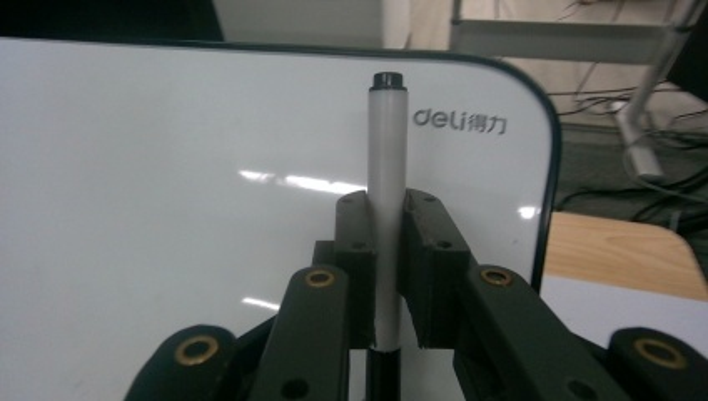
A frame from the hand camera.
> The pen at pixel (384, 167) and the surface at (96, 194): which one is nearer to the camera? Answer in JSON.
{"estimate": "pen at pixel (384, 167)"}
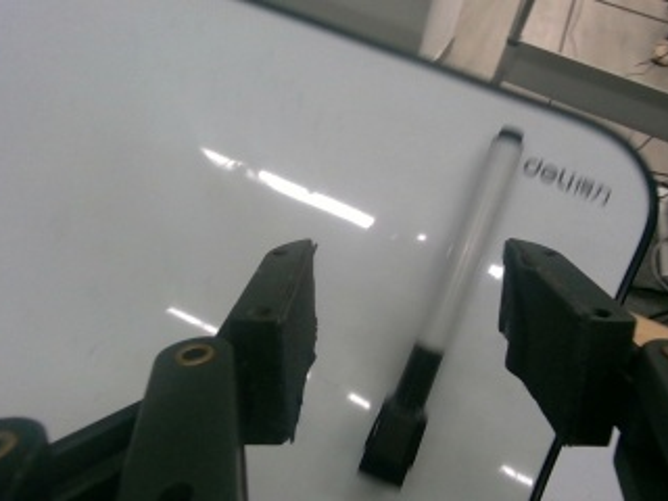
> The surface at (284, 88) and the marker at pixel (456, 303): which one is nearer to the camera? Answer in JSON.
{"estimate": "marker at pixel (456, 303)"}
